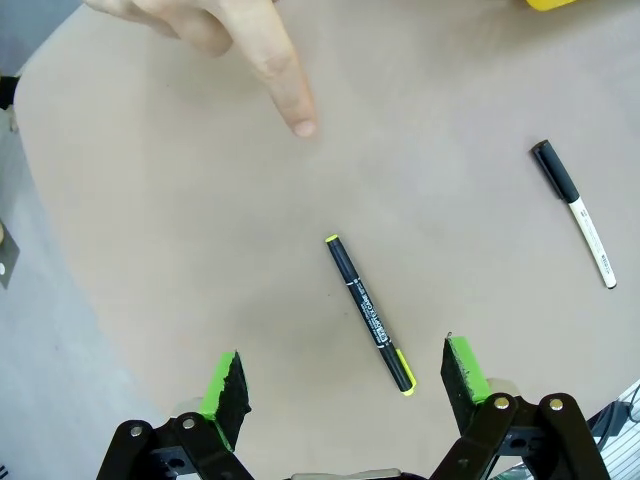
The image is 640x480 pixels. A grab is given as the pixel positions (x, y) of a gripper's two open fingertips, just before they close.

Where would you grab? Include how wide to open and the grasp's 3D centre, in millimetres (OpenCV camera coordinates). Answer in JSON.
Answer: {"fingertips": [[567, 233], [592, 202]], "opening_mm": 35, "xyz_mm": [203, -20, 229]}

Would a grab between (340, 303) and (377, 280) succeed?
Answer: Yes

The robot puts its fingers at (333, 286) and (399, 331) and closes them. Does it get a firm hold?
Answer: No

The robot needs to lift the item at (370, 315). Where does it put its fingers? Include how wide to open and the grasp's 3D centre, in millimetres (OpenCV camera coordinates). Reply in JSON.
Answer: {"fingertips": [[352, 329], [393, 309]], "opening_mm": 33, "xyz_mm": [39, 54, 256]}

